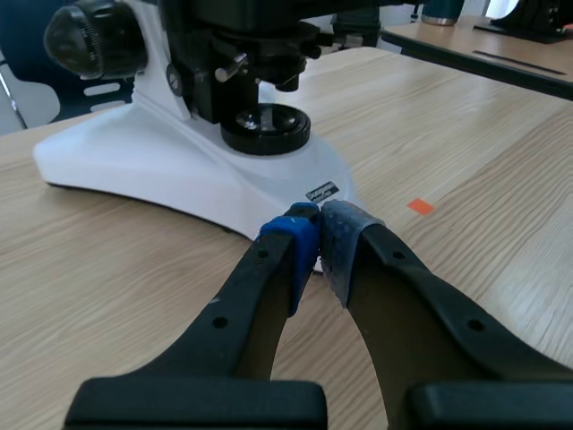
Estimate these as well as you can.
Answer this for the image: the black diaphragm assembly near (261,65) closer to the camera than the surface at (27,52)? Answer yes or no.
Yes
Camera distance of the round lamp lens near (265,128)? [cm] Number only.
23.9
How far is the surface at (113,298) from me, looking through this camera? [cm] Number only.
23.2
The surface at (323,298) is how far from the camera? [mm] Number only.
238
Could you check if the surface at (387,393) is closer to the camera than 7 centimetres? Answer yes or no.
No
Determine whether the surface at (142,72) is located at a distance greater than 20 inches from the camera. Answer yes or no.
No
